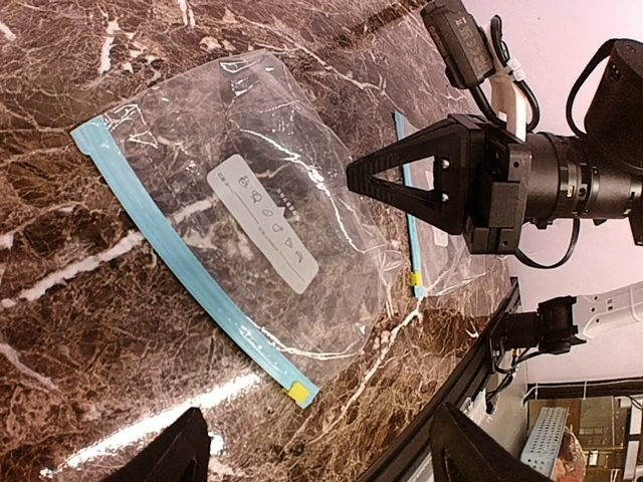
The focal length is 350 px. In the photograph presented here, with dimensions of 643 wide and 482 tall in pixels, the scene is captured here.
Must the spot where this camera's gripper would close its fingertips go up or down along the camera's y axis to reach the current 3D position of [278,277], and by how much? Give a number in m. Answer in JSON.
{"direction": "up", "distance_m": 0.033}

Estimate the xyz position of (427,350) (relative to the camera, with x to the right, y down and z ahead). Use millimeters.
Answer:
(117, 110, 326)

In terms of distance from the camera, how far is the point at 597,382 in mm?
559

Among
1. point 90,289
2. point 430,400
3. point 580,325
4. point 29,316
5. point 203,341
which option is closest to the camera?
point 29,316

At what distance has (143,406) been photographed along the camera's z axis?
13.4 centimetres

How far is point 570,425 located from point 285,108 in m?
0.959

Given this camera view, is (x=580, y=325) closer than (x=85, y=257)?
No

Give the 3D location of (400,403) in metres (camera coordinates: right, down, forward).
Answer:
(0.078, 0.144, 0.279)

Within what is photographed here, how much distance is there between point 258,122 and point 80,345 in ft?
0.548

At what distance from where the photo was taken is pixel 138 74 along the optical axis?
0.511ft

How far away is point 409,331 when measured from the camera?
0.305m

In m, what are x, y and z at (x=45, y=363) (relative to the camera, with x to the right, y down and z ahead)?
(-0.110, 0.050, 0.107)

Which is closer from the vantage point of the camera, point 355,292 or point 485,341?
point 355,292

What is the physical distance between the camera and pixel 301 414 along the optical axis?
20.0 cm

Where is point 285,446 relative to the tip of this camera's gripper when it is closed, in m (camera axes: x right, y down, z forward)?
(-0.019, 0.071, 0.094)

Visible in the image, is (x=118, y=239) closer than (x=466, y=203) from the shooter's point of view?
Yes

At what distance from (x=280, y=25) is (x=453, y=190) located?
0.192 meters

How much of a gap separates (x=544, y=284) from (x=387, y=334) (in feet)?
1.961

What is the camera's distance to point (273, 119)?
22.4cm

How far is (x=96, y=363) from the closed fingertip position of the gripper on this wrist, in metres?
0.101

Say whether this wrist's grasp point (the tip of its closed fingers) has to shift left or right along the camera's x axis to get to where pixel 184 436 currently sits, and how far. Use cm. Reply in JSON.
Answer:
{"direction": "left", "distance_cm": 3.5}

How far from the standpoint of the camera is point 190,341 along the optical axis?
0.520 ft

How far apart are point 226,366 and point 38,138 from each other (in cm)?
14.7

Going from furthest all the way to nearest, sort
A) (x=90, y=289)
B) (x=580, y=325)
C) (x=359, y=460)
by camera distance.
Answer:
(x=580, y=325)
(x=359, y=460)
(x=90, y=289)

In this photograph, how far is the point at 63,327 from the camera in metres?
0.116

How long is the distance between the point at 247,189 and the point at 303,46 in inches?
6.03

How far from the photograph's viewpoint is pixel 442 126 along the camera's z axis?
0.637ft
